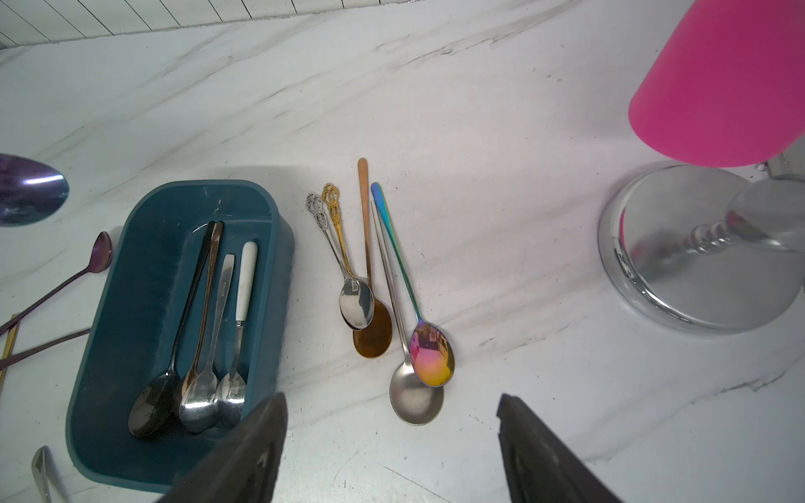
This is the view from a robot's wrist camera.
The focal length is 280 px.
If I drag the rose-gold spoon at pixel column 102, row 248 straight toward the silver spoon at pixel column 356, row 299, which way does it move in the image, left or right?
Right
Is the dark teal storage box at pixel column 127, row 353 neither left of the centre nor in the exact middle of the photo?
No
